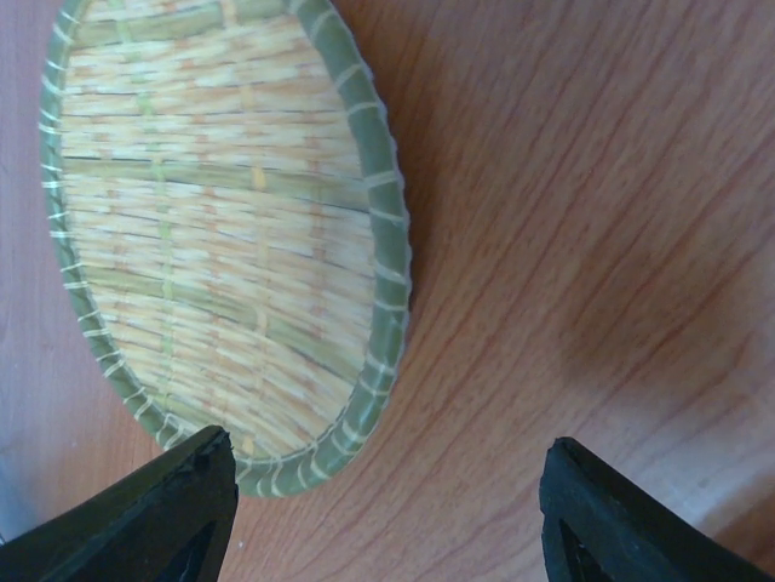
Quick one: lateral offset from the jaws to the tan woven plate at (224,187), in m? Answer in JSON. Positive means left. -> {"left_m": 0.055}
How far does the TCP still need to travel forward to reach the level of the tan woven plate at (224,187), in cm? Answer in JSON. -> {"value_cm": 8.1}
